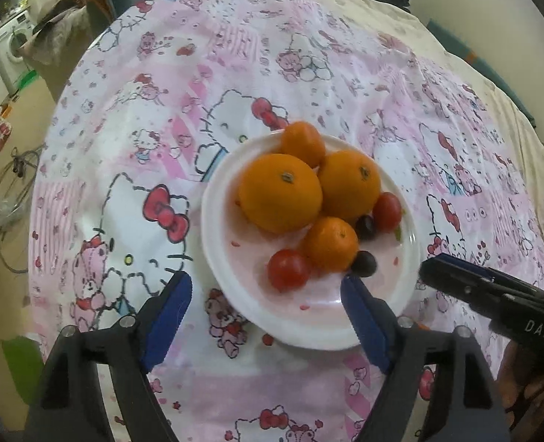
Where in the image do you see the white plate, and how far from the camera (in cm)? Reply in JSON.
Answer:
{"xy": [227, 284], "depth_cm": 13.9}

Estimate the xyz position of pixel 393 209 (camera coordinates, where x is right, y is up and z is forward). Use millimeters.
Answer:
(113, 10, 191)

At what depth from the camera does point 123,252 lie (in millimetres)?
133

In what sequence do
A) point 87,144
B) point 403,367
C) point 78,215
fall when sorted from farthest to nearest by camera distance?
point 87,144 > point 78,215 > point 403,367

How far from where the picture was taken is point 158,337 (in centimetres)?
6.9

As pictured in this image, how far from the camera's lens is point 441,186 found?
248mm

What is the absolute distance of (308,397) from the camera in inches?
5.31

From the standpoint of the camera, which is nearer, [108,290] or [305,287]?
[108,290]

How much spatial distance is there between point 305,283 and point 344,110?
221 millimetres

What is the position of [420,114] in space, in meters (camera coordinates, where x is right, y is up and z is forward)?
(0.272, 0.191, 0.318)

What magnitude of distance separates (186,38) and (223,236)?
0.304 meters

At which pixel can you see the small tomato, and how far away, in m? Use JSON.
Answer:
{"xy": [288, 269], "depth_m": 0.158}

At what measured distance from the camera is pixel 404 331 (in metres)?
0.065

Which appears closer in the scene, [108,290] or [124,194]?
[108,290]

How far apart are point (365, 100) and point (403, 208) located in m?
0.196

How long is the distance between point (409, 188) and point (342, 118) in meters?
0.120

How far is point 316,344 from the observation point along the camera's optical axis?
13.3 cm

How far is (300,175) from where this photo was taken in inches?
6.15

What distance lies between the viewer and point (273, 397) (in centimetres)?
13.1
